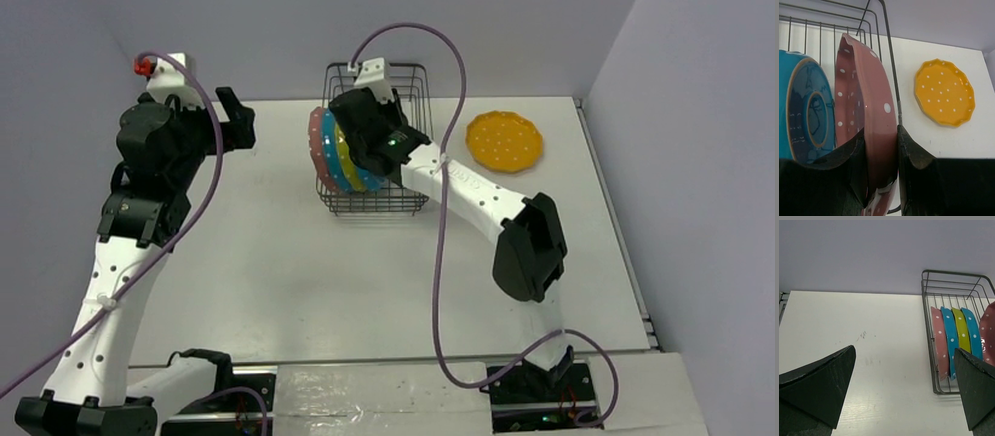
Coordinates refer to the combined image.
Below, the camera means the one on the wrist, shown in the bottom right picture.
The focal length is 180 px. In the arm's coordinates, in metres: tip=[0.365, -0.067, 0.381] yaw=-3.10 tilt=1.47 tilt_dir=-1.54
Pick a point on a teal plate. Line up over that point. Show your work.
Teal plate: at (950, 338)
Where the gripper would land: (885, 413)
Error right in the image ≈ 0.120 m
Error up in the image ≈ 0.130 m
Image right, in the arm's axes = (cos(yaw), sin(yaw)) = (cos(-3.10), sin(-3.10)) = (-0.999, -0.042)
Image up, in the arm's axes = (-sin(yaw), cos(yaw)) = (0.042, -0.999)
Move = error right × image right + error up × image up = 0.120 × (-0.999, -0.042) + 0.130 × (0.042, -0.999) = (-0.114, -0.135) m
Goal = tip + move = (0.365, -0.067) + (-0.114, -0.135) = (0.251, -0.202) m
Length of the move = √((-0.114)² + (-0.135)²) = 0.177 m
Lined up to begin with (within 0.02 m)? 0.177 ≥ 0.02, so no
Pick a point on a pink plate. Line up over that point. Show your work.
Pink plate: at (937, 341)
Where the gripper would land: (885, 413)
Error right in the image ≈ 0.092 m
Error up in the image ≈ 0.121 m
Image right, in the arm's axes = (cos(yaw), sin(yaw)) = (cos(-3.10), sin(-3.10)) = (-0.999, -0.042)
Image up, in the arm's axes = (-sin(yaw), cos(yaw)) = (0.042, -0.999)
Move = error right × image right + error up × image up = 0.092 × (-0.999, -0.042) + 0.121 × (0.042, -0.999) = (-0.087, -0.125) m
Goal = tip + move = (0.365, -0.067) + (-0.087, -0.125) = (0.278, -0.192) m
Length of the move = √((-0.087)² + (-0.125)²) = 0.152 m
Lined up to begin with (within 0.02 m)? 0.152 ≥ 0.02, so no
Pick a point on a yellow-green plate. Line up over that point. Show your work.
Yellow-green plate: at (962, 331)
Where the gripper would land: (885, 413)
Error right in the image ≈ 0.149 m
Error up in the image ≈ 0.148 m
Image right, in the arm's axes = (cos(yaw), sin(yaw)) = (cos(-3.10), sin(-3.10)) = (-0.999, -0.042)
Image up, in the arm's axes = (-sin(yaw), cos(yaw)) = (0.042, -0.999)
Move = error right × image right + error up × image up = 0.149 × (-0.999, -0.042) + 0.148 × (0.042, -0.999) = (-0.143, -0.154) m
Goal = tip + move = (0.365, -0.067) + (-0.143, -0.154) = (0.222, -0.221) m
Length of the move = √((-0.143)² + (-0.154)²) = 0.210 m
Lined up to begin with (within 0.02 m)? 0.210 ≥ 0.02, so no
